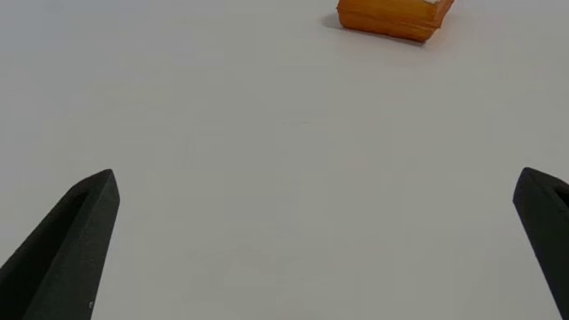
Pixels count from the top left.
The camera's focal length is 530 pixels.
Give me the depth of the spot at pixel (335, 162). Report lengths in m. 0.306
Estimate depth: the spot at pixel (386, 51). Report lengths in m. 0.423
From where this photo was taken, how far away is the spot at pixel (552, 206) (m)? 0.103
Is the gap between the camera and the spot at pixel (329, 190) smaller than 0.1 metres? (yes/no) No.
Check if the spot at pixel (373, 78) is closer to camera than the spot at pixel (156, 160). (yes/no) No.
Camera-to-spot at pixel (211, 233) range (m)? 0.259
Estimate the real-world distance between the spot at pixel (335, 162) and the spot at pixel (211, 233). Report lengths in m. 0.088
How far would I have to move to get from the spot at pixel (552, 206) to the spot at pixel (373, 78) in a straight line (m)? 0.290
